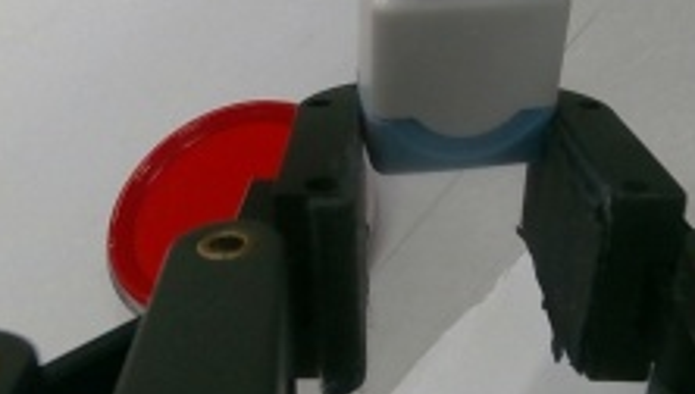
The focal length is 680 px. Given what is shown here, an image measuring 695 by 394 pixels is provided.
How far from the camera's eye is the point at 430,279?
18.0 centimetres

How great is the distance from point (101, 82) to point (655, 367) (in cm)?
24.0

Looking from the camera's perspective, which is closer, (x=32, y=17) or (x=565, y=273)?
(x=565, y=273)

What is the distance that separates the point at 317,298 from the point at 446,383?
0.09 metres

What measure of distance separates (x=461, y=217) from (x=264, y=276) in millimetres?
121

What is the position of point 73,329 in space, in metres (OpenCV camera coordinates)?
(-0.080, 0.039, 0.204)

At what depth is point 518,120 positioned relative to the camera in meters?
0.11

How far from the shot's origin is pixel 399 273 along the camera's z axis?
7.22 inches

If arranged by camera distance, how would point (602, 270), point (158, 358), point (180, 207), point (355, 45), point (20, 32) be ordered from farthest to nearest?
point (20, 32) → point (355, 45) → point (180, 207) → point (602, 270) → point (158, 358)

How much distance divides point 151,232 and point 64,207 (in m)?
0.05

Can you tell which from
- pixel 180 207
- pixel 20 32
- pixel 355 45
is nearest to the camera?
pixel 180 207

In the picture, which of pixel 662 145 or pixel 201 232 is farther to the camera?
pixel 662 145

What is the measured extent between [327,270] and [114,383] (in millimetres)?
28

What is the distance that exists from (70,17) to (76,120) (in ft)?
0.23

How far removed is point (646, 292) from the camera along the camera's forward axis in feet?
0.28

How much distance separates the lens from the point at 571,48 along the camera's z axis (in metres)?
0.21

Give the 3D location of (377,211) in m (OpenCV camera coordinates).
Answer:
(0.009, 0.004, 0.197)

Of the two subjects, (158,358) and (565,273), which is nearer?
(158,358)

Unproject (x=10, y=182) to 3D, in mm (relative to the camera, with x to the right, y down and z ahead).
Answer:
(-120, -5, 251)

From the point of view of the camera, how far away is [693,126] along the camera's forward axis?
0.600ft

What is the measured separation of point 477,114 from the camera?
106 millimetres

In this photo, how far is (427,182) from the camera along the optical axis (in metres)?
0.20

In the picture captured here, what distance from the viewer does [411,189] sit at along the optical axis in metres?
0.20
